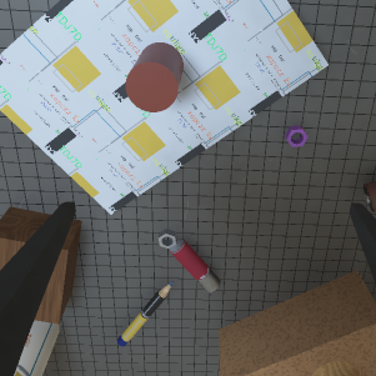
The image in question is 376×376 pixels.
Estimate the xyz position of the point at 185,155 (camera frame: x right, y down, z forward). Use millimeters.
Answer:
(-1, -22, 294)

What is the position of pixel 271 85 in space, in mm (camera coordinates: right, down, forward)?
(53, -64, 265)

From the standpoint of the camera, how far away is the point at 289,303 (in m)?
0.370

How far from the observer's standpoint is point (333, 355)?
1.068 ft

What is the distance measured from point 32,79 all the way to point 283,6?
0.157m

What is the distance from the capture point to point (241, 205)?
327 mm

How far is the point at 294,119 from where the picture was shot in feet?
0.945

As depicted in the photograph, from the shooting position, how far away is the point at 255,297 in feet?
1.229

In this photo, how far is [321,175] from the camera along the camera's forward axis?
1.016 ft

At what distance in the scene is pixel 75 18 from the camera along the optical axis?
251mm

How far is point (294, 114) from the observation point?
0.286 metres
